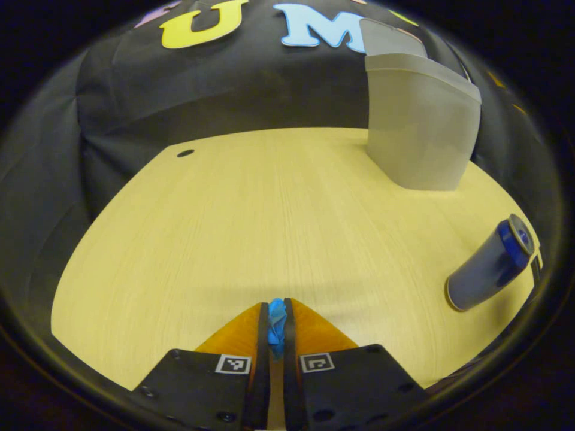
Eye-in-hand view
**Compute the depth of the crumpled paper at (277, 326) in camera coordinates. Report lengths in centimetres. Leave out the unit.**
10.1

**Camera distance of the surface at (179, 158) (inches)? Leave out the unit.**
18.7

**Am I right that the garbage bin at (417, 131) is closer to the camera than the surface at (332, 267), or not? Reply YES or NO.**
NO

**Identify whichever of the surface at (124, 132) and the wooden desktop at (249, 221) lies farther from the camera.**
surface at (124, 132)

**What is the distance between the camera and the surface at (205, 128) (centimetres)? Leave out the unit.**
59.1

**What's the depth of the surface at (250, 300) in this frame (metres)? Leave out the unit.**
0.166

